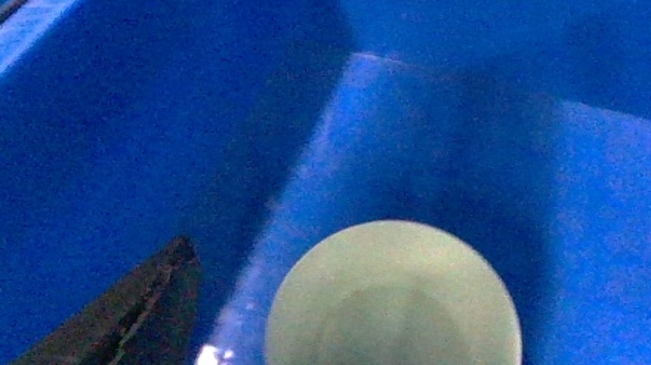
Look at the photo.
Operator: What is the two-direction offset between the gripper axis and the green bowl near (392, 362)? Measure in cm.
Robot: left by 1.1 centimetres, down by 19.5 centimetres
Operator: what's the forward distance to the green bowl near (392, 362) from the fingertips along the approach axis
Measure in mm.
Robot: 132 millimetres
